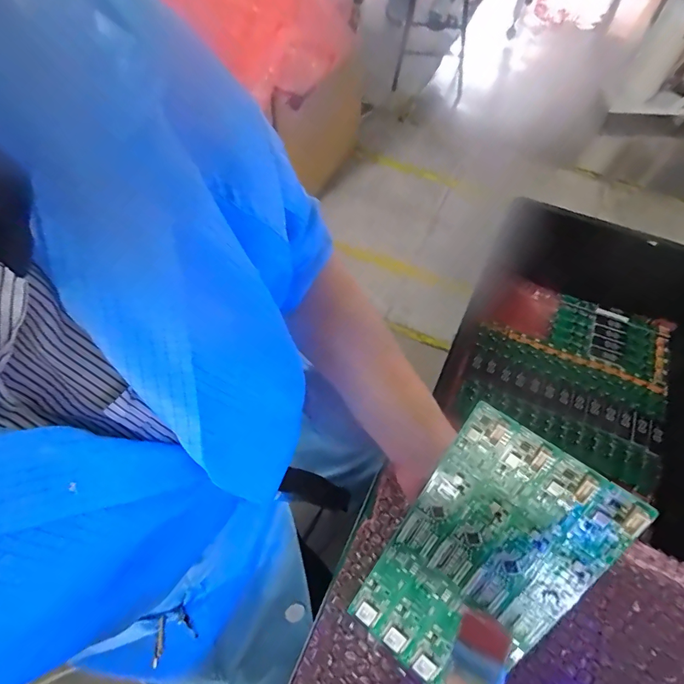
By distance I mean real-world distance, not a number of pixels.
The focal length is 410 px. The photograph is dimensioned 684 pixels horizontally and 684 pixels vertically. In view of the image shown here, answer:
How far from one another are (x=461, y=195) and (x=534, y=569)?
1.73 metres

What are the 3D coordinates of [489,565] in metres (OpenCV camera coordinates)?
(0.093, 0.140, 0.244)

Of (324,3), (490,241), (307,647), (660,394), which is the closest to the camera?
(307,647)

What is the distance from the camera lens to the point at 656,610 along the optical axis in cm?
32.6

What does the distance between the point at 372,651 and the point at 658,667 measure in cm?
23.3

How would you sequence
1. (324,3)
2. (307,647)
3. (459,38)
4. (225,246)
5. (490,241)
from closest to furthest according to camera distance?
1. (225,246)
2. (307,647)
3. (324,3)
4. (490,241)
5. (459,38)

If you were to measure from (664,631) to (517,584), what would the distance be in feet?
0.68

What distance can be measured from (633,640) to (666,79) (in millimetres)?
2640

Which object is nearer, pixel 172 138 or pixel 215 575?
pixel 172 138

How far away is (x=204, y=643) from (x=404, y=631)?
232 millimetres

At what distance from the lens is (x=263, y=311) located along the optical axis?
0.789 feet

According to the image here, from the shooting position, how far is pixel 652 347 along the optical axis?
0.75 metres

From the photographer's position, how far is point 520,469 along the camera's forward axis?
22.7cm

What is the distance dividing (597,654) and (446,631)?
0.16 metres

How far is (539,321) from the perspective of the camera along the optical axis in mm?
803

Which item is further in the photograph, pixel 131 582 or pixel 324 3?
pixel 324 3

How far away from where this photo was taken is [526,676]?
12.27 inches

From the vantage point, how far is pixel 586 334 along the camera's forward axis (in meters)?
0.77

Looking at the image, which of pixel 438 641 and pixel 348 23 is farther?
pixel 348 23

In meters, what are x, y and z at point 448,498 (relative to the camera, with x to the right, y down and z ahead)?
(0.069, 0.100, 0.252)

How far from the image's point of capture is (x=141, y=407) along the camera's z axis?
19.1cm

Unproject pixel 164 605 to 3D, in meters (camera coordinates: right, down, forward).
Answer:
(-0.158, 0.238, 0.365)

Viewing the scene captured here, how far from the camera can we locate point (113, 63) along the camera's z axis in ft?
0.55
